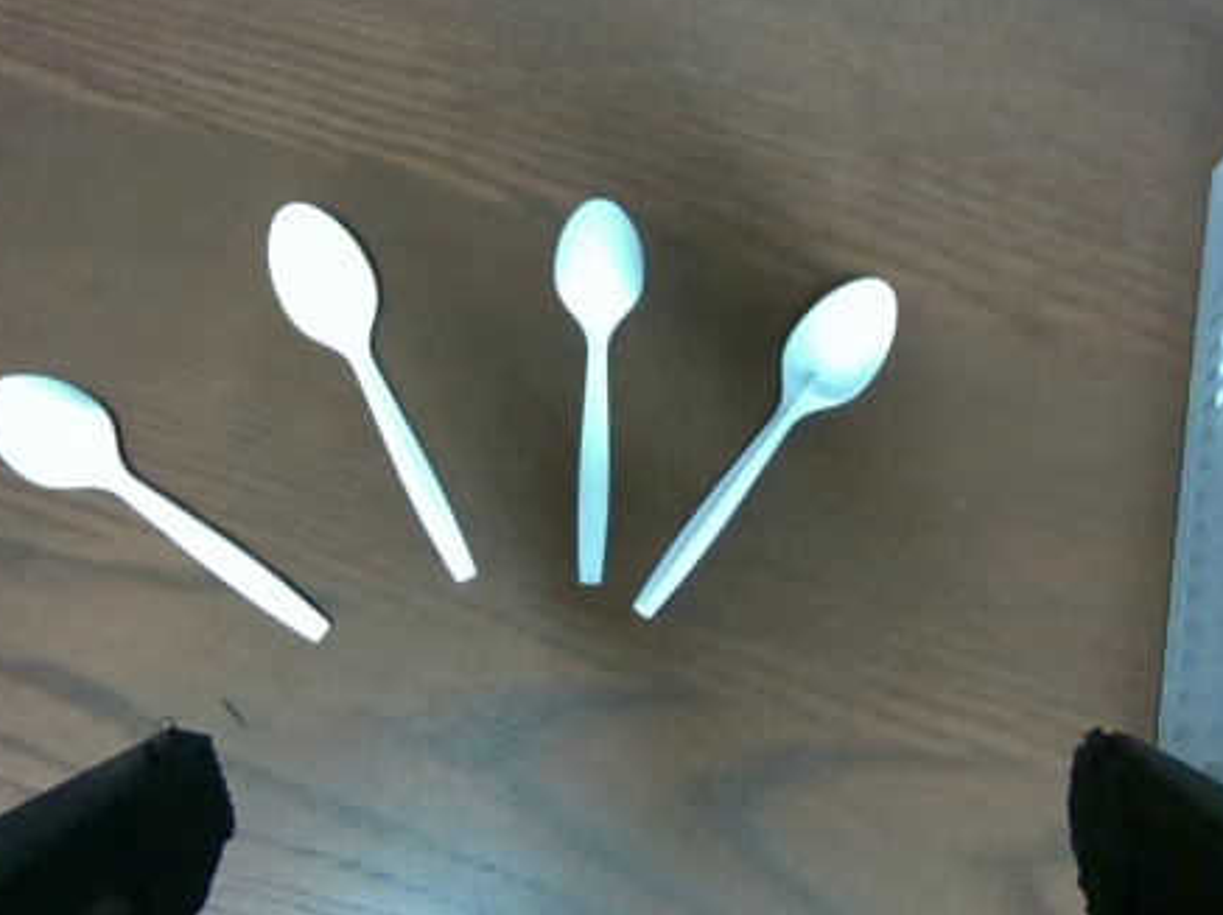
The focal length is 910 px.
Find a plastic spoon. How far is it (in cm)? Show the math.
Pixel: (323, 272)
Edge pixels: (286, 205), (471, 576)
Apparent size = sqrt((471 - 286)^2 + (576 - 205)^2) = 415 px
Physical size ≈ 16.9 cm
Distance = focal length * physical size / apparent size = 910 * 16.9 / 415 = 37.1 cm
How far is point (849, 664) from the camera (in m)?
0.348
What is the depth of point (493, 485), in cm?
35.8
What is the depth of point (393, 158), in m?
0.396
